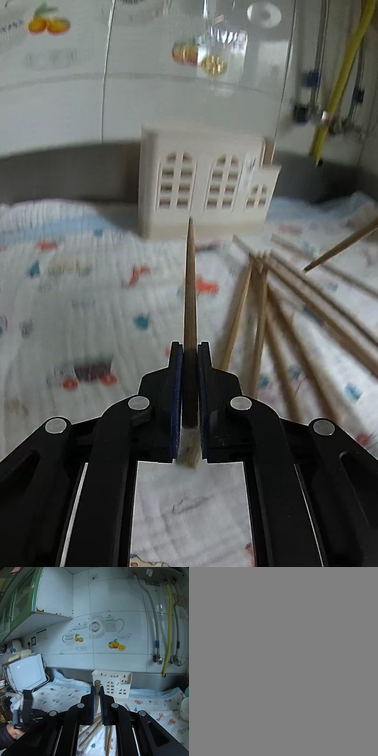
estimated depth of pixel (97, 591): 44 centimetres
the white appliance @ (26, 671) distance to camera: 52 centimetres
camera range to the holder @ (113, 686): 41 centimetres
